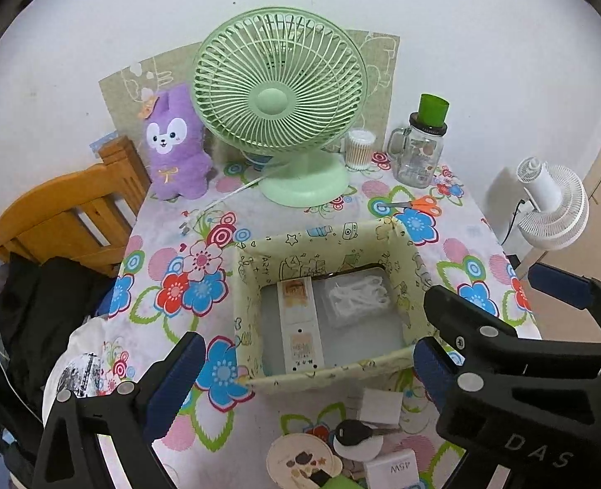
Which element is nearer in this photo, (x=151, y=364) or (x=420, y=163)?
(x=151, y=364)

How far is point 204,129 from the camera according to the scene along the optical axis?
1.380ft

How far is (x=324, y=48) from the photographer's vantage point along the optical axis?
8.11 inches

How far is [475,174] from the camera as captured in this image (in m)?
0.627

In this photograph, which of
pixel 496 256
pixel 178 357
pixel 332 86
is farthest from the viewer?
pixel 496 256

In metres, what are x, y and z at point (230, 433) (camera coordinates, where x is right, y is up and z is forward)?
(-0.084, -0.217, 0.229)

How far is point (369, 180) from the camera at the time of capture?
1.592 feet

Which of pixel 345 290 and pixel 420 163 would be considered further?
pixel 420 163

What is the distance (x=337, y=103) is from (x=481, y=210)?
31.37 inches

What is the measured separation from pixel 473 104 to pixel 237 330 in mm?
685

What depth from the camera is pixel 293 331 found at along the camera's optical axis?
0.278 m

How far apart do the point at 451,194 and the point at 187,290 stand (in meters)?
0.529

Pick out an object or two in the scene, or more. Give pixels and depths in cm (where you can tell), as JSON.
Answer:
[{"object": "cotton-swab tub", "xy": [359, 149], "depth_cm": 46.7}, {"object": "purple plush", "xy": [173, 146], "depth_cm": 39.6}, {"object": "white power strip", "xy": [299, 324], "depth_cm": 28.2}, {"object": "black key", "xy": [353, 433], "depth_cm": 20.7}, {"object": "green cup", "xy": [433, 111], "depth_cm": 34.6}, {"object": "white fan", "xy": [554, 204]}]

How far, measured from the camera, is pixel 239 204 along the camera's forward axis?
456 mm

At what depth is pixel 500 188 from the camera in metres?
0.674

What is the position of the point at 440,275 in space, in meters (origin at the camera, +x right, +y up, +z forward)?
(0.213, -0.045, 0.346)

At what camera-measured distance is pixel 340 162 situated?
49.2 cm

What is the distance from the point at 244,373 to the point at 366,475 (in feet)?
0.580
